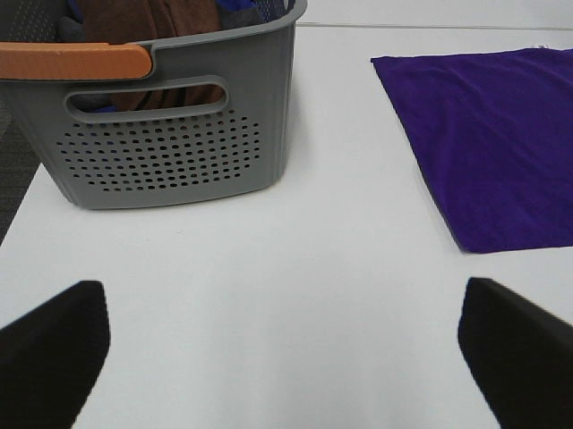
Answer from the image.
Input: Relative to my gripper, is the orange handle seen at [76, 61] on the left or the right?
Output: left
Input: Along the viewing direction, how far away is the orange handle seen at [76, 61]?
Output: 0.295 meters
